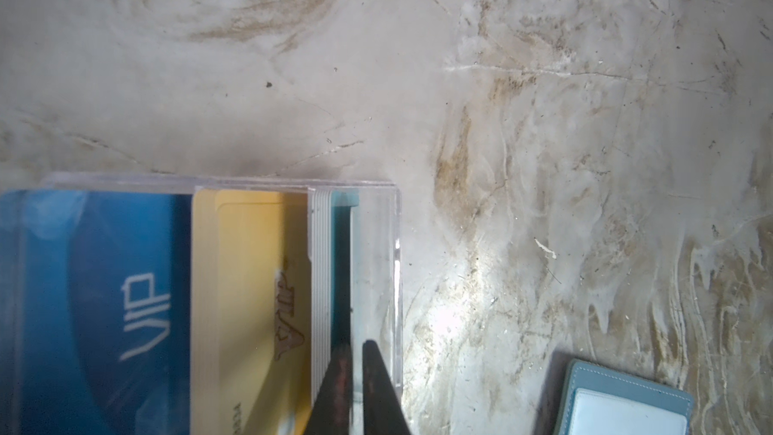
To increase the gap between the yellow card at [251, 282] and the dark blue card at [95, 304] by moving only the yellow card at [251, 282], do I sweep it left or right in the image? Right.
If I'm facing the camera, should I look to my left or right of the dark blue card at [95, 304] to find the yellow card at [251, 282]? Left.
